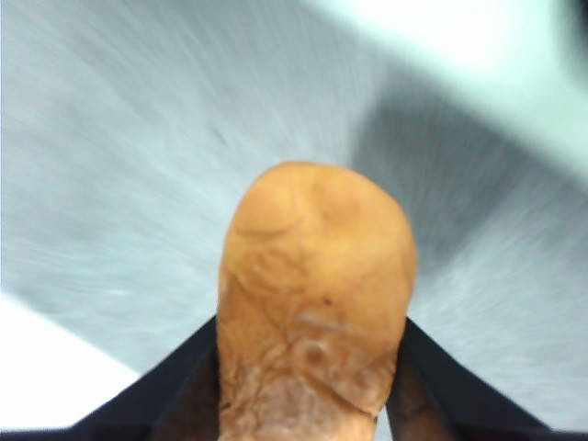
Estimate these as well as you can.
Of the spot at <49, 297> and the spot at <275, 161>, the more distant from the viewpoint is the spot at <49, 297>.
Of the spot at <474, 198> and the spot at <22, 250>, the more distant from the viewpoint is the spot at <22, 250>.
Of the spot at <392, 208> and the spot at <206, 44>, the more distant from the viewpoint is the spot at <206, 44>.
